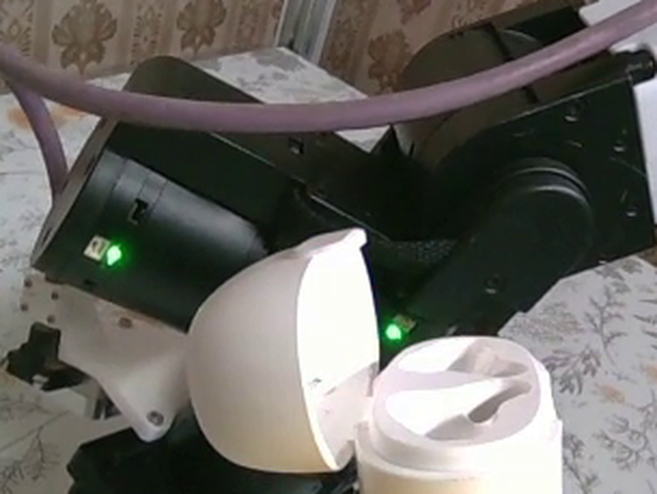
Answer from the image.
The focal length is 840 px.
Is it more than 37mm from the camera to the open charging case seen at (457,473)? (Y/N)
Answer:
Y
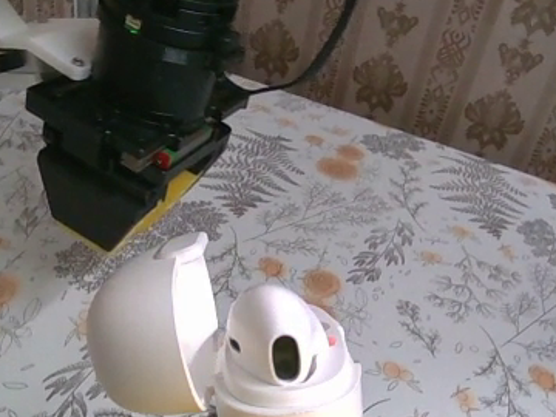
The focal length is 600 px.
Is it more than 620mm from the camera to pixel (27,389)? (Y/N)
Answer:
N
